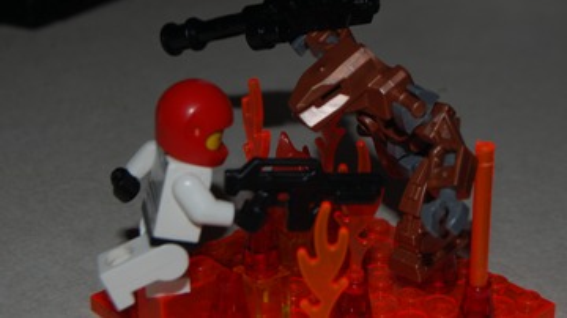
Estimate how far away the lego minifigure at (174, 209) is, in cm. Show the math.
Edges: (171, 85), (134, 303)
True span ≈ 3.9 cm
Apparent span = √((171 − 134)² + (303 − 85)²) = 221 px
Focal length ≈ 1200 px
Distance = focal length × true span / apparent span = 1200 × 3.9 / 221 = 21.2 cm
